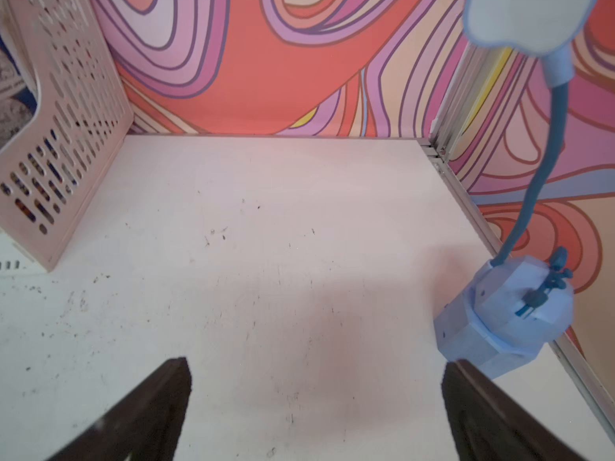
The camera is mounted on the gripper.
lateral move to align with the blue desk lamp at (508, 315): Right 117 millimeters
remaining end effector advance to the blue desk lamp at (508, 315): 64 millimeters
